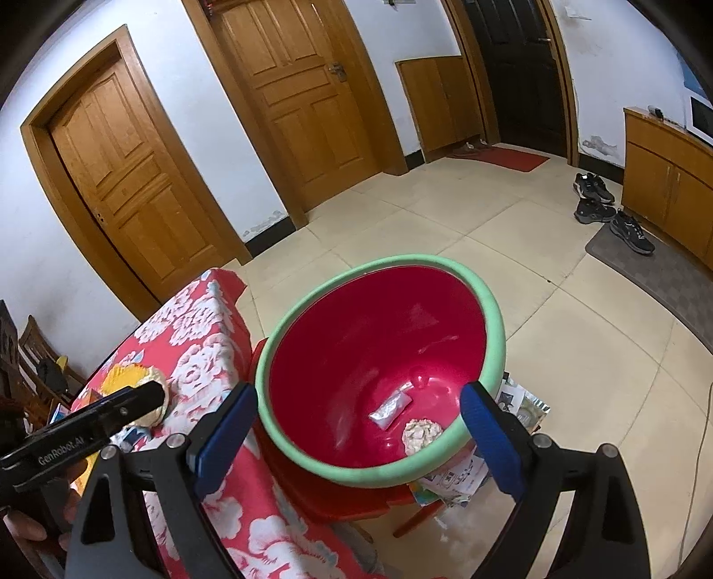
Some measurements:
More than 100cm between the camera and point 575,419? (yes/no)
no
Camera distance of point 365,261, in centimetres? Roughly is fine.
It's about 127cm away.
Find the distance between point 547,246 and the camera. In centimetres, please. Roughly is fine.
About 93cm from the camera.
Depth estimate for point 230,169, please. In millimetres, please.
Close to 1367mm.
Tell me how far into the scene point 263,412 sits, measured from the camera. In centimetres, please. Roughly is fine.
It's about 24cm away.
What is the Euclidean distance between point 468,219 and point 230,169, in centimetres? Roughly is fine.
Roughly 139cm in a straight line.
